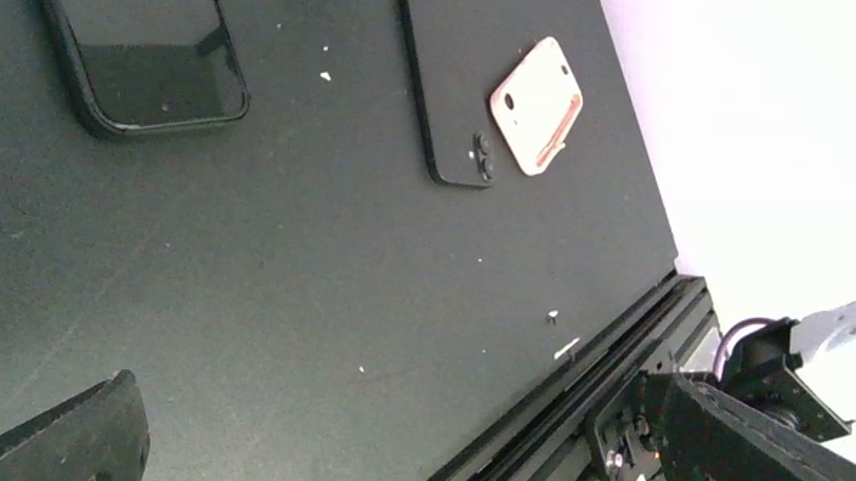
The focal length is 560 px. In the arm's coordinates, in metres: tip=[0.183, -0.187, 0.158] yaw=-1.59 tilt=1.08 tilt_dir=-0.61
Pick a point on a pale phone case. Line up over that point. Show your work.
Pale phone case: at (536, 105)
Going straight down, the gripper lands at: (90, 421)
Gap right in the image ≈ 0.305 m
Gap up in the image ≈ 0.266 m
Image right, in the arm's axes = (cos(yaw), sin(yaw)) = (cos(-1.59), sin(-1.59)) = (-0.019, -1.000)
Image up, in the arm's axes = (-sin(yaw), cos(yaw)) = (1.000, -0.019)
Move = gap right × image right + gap up × image up = 0.305 × (-0.019, -1.000) + 0.266 × (1.000, -0.019) = (0.260, -0.310) m
Target = tip + move = (0.183, -0.187) + (0.260, -0.310) = (0.443, -0.497) m
Length of the move = √(0.260² + (-0.310)²) = 0.405 m
Lined up before moving (within 0.02 m)? 0.405 ≥ 0.02, so no
